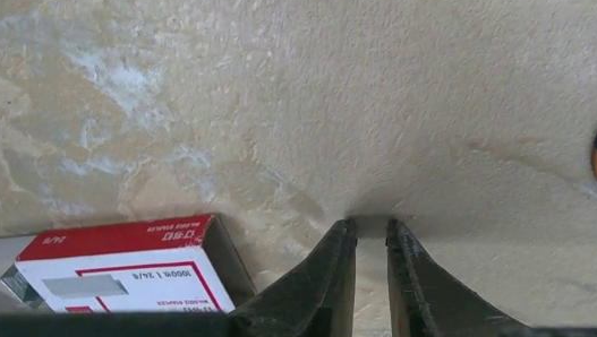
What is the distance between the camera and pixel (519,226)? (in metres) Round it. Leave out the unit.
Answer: 0.14
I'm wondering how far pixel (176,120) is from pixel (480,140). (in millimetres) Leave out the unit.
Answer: 83
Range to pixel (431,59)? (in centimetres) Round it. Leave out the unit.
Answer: 11
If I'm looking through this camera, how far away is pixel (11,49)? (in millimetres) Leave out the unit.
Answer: 142
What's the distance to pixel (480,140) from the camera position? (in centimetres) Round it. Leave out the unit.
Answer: 12
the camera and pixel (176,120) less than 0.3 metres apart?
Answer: yes
